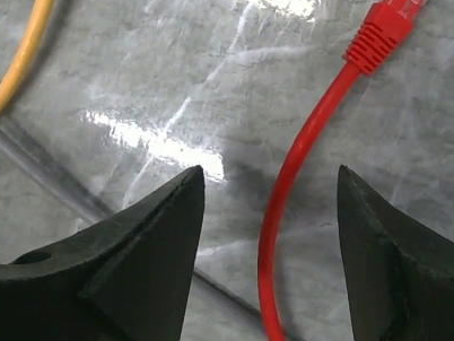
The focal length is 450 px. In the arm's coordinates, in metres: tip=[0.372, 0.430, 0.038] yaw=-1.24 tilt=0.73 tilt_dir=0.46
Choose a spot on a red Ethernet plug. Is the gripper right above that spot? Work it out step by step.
Red Ethernet plug: at (402, 9)
Going straight down, the gripper lands at: (274, 169)
Offset right in the picture ≈ 0.044 m
Offset up in the picture ≈ 0.057 m
Picture right, in the arm's axes = (cos(yaw), sin(yaw)) = (cos(-1.24), sin(-1.24)) = (0.325, -0.946)
Picture up, in the arm's axes = (-sin(yaw), cos(yaw)) = (0.946, 0.325)
Move = offset right × picture right + offset up × picture up = 0.044 × (0.325, -0.946) + 0.057 × (0.946, 0.325) = (0.068, -0.023) m
New position = tip + move = (0.372, 0.430) + (0.068, -0.023) = (0.440, 0.407) m
Distance to move = √(0.068² + (-0.023)²) = 0.072 m
Lined up (within 0.02 m)? 0.072 ≥ 0.02, so no
